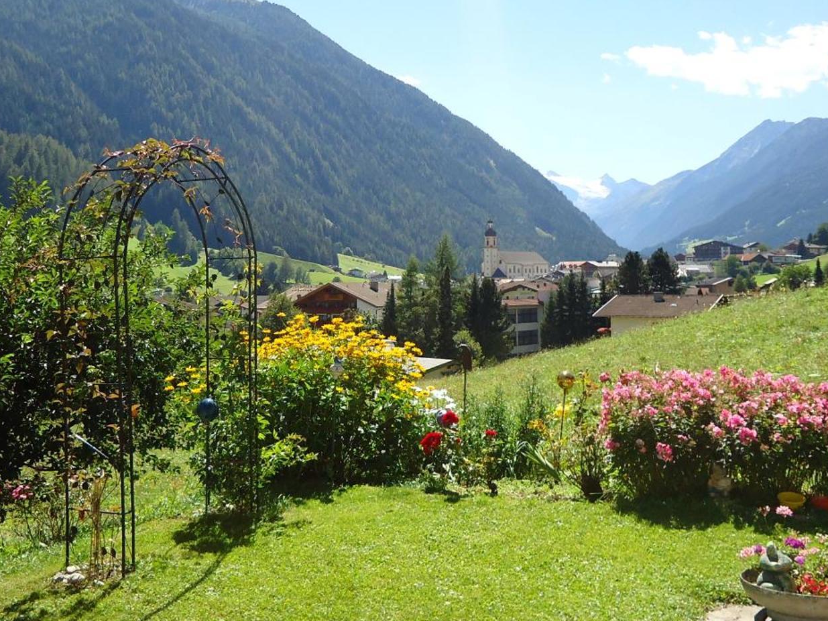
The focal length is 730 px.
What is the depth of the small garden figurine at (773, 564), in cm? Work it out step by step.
Edge pixels: (773, 543), (773, 589)
Physical size ≈ 32.1 cm
Apparent size = 589 − 543 = 46 px
Distance = focal length × physical size / apparent size = 730 × 32.1 / 46 = 509.4 cm
